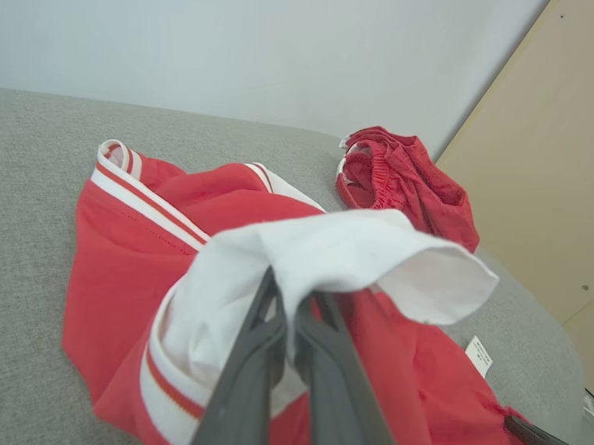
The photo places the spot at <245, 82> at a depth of 605 millimeters.
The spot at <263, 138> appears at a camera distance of 428 millimeters.
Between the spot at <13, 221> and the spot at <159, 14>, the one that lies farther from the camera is the spot at <159, 14>.
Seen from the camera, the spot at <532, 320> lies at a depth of 408 millimeters.
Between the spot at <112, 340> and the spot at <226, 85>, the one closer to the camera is the spot at <112, 340>.
